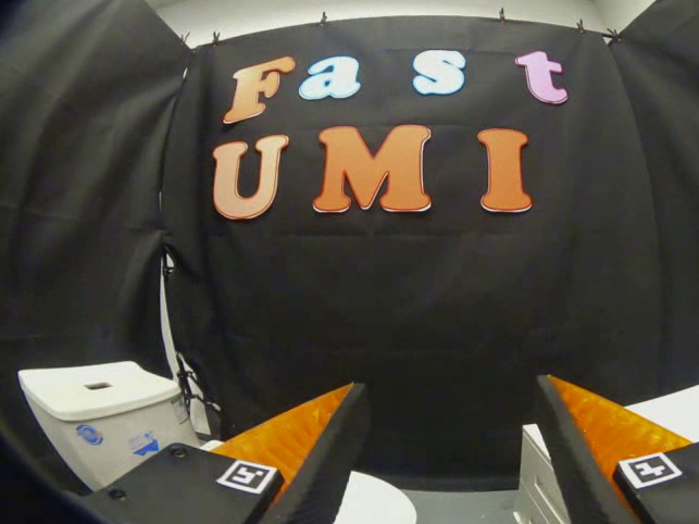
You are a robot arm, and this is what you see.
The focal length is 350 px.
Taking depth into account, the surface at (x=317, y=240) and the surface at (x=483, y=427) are 95.6 cm apart.
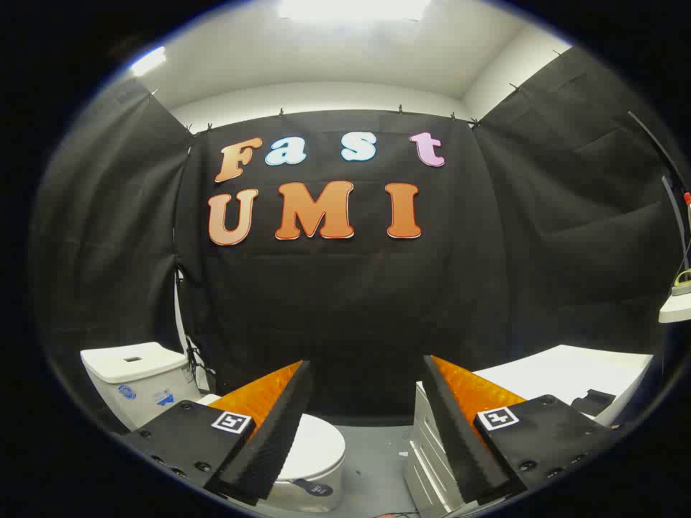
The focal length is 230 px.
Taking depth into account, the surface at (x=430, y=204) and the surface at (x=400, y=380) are 108.2 cm apart.
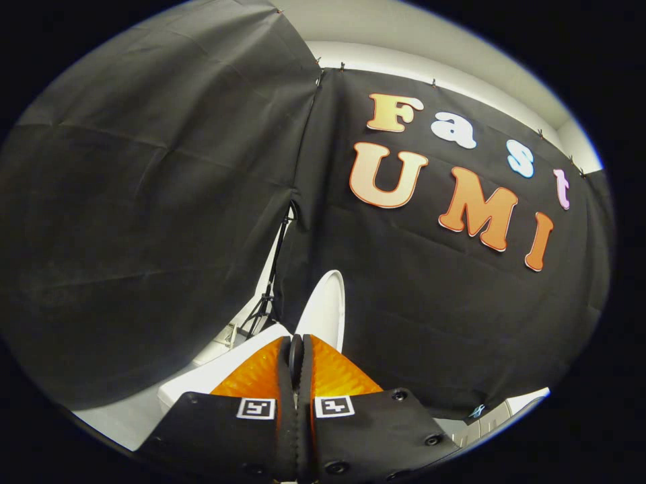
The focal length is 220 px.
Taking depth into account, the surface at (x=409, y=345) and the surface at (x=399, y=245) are 64.8 cm apart.
